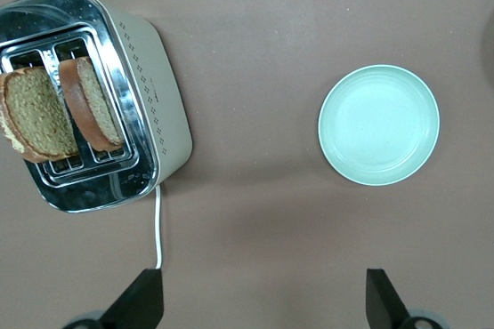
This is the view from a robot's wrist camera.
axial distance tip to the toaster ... 22.4 cm.
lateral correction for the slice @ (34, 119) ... Left.
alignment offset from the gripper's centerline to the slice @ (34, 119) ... 26.7 cm left, then 7.2 cm up.
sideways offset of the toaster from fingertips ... 25.2 cm left.
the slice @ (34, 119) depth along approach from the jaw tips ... 21.5 cm.
